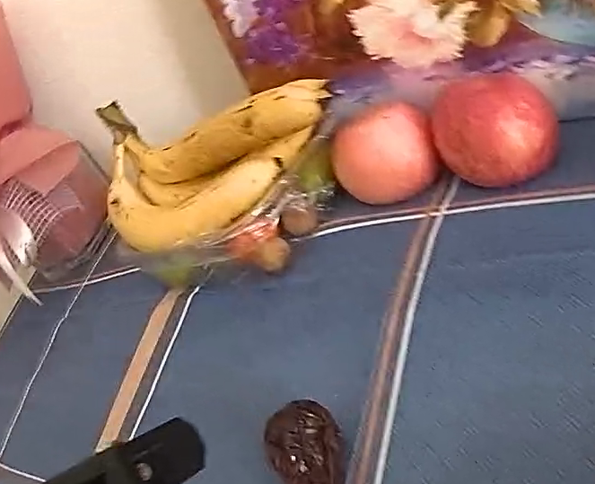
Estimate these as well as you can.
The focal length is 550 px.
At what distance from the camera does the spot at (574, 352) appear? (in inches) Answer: 9 inches
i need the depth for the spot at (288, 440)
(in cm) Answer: 25 centimetres
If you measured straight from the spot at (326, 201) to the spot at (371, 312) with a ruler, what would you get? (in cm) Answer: 12 centimetres
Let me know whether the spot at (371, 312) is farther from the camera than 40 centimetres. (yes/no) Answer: no
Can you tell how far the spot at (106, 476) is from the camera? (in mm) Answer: 111 millimetres
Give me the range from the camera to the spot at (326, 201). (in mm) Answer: 399 millimetres
